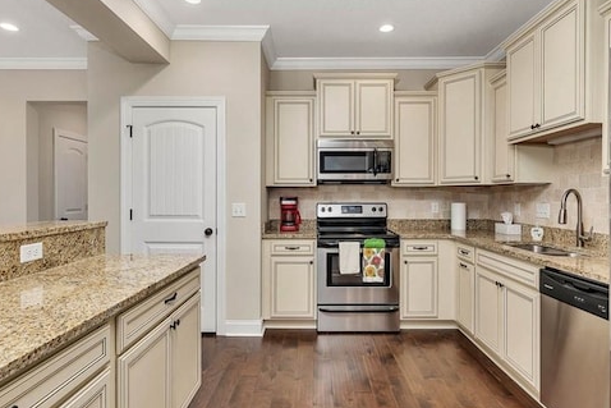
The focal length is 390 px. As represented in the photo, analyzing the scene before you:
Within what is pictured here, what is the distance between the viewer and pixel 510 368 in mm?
2537

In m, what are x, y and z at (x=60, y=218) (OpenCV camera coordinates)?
(-3.10, 0.18, 5.06)

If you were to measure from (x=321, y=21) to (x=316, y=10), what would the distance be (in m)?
0.18

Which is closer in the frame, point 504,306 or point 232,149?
point 504,306

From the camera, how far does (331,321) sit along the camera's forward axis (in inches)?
140

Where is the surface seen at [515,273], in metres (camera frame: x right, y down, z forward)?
(1.33, 0.44, 2.46)

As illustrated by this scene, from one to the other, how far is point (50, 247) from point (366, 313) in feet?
8.34

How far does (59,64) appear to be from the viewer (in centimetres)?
439

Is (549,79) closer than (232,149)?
Yes

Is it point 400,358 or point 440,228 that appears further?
point 440,228

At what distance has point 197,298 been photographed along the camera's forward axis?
2.21m

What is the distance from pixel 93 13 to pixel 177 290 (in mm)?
1922

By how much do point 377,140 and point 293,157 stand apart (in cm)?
85

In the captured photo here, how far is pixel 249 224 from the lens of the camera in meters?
3.51

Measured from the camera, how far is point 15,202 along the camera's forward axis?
4.45m

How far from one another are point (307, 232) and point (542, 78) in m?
2.35

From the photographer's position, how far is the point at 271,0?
2.96 m

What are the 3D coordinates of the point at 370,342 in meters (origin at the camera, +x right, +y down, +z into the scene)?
(0.55, 1.18, 3.33)

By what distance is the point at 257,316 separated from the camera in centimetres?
350

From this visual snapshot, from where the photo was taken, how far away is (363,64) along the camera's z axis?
4.15 meters

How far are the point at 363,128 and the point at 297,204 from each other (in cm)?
101

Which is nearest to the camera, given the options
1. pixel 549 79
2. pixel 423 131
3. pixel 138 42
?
pixel 549 79

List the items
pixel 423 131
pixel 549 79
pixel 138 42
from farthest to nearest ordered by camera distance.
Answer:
1. pixel 423 131
2. pixel 138 42
3. pixel 549 79
